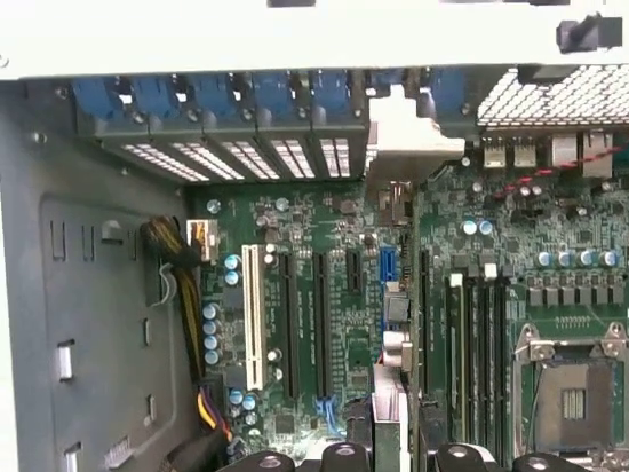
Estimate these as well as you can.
10 cm of clearance, enough for the bare CPU socket? Write 1 for yes and 0 for no.
1
I want to know how far the blue slot clips is from the camera. A rough figure will do. Answer in a sentence.
From the lens, the blue slot clips are about 16 cm away.
How far into the scene is the bare CPU socket, counting from the camera? A rough figure will do. Answer in a sentence.
The photo places the bare CPU socket at a depth of 28 cm.
